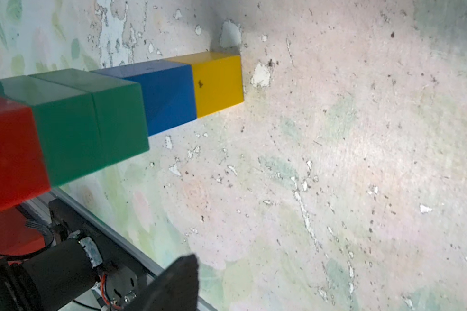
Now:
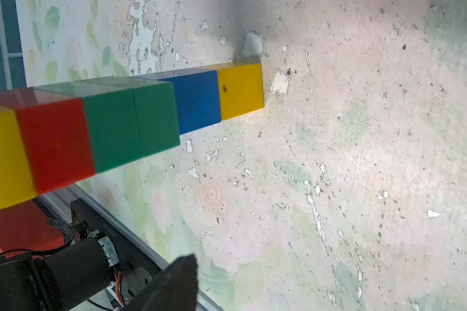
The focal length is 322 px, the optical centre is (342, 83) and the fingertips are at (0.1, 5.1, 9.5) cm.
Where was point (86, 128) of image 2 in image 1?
[38, 140]
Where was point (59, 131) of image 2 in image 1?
[4, 145]
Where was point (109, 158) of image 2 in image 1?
[66, 171]
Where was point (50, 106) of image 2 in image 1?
out of view
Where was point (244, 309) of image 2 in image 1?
[234, 306]
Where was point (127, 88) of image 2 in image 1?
[87, 92]
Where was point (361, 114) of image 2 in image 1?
[348, 106]
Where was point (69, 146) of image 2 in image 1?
[17, 161]
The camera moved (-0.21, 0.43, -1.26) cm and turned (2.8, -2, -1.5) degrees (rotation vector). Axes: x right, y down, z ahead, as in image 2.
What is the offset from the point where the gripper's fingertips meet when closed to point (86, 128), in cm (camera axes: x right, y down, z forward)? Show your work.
Same point in image 1: (38, 140)
Lens distortion: small
With the camera's turn undone = (38, 140) rotated by (-2.8, 2, 1.5) degrees = (54, 147)
Parallax in x = 54 - 86 = -32 px
Pixels from centre = 54 - 342 = -288 px
Depth = (focal length * move right - pixels from centre * move ahead) / parallax = (322 * (-0.21) - (-288) * (-1.26)) / (-32) = (-67.62 - 362.88) / (-32) = -430.5 / (-32) = 13.5 cm
Right of the camera = (x - centre x) * depth / focal length = (86 - 342) * 13.5 / 322 = -10.7 cm
Down from the camera = (y - centre y) * depth / focal length = (128 - 83) * 13.5 / 322 = 1.9 cm
Offset = (right, down, depth) - fingertips = (-10.7, 1.9, 13.5) - (0.1, 5.1, 9.5) = (-10.8, -3.2, 4.0) cm
Is that point where the fingertips would close? no
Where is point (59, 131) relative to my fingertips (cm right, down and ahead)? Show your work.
Same point in image 1: (4, 145)
Lens distortion: small
With the camera's turn undone = (4, 145) rotated by (-2.8, 2, 1.5) degrees = (22, 150)
Parallax in x = 22 - 59 = -37 px
Pixels from centre = 22 - 342 = -320 px
Depth = (focal length * move right - pixels from centre * move ahead) / parallax = (322 * (-0.21) - (-320) * (-1.26)) / (-37) = (-67.62 - 403.2) / (-37) = -470.82 / (-37) = 12.7 cm
Right of the camera = (x - centre x) * depth / focal length = (59 - 342) * 12.7 / 322 = -11.2 cm
Down from the camera = (y - centre y) * depth / focal length = (131 - 83) * 12.7 / 322 = 1.9 cm
Offset = (right, down, depth) - fingertips = (-11.2, 1.9, 12.7) - (0.1, 5.1, 9.5) = (-11.3, -3.2, 3.2) cm
Is that point where the fingertips would close? no
